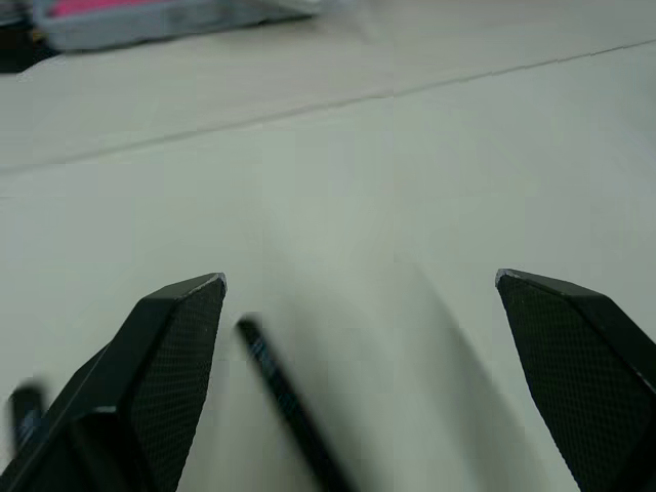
1. Say how far the spot at (372, 477) is from the loose tweezer seen at (287, 406). Answer in inches.
1.2 inches.
2. Is the loose tweezer seen at (287, 406) less than 10 inches from the camera? (yes/no)
Yes.
3. distance the spot at (374, 398) and the spot at (326, 380)
Answer in inches.
0.6 inches.
4. please estimate depth for the spot at (372, 477)
Answer in inches.
4.2 inches.
5. Estimate the distance between the camera and the spot at (161, 354). Answer in inches.
2.5 inches.
6. What's the camera depth reading for the spot at (326, 380) (inches)?
4.9 inches.
7. Please determine whether the spot at (34, 23) is closer to the camera than the spot at (374, 398). (yes/no)
No.
8. Is the spot at (193, 357) out past 2 inches from the camera? (yes/no)
Yes.
